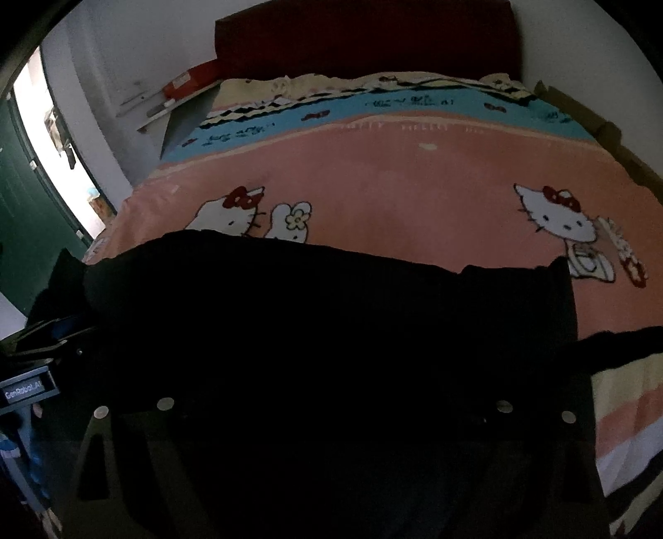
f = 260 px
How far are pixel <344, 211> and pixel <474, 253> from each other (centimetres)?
roughly 17.1 centimetres
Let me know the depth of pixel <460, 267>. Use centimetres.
roughly 24.6 centimetres
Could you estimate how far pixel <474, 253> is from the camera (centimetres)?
roughly 25.3 centimetres
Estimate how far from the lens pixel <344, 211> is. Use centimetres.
roughly 32.7 centimetres
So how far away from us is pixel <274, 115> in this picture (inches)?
roughly 27.1 inches
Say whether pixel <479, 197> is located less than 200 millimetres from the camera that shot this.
no
